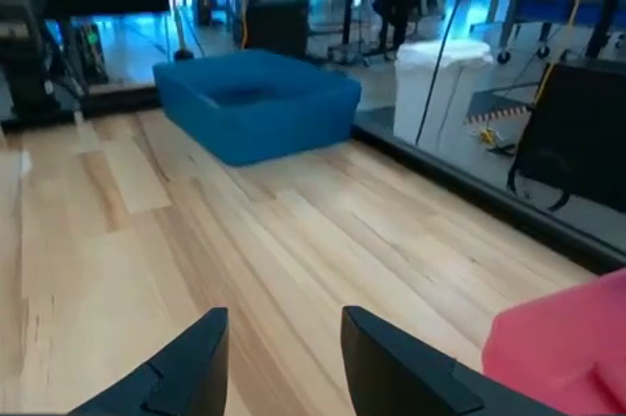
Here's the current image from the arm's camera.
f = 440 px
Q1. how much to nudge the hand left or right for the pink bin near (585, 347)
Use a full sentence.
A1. In the left-right direction, the pink bin near (585, 347) is displaced from the claw by 17.1 cm right.

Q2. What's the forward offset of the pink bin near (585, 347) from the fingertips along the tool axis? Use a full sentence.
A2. Along where the gripper points, the separation between its tips and the pink bin near (585, 347) is 10.6 cm.

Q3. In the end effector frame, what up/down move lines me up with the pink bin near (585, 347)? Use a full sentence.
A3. The vertical component of the pink bin near (585, 347)'s offset from the gripper axis, in the wrist image, is 7.8 cm down.

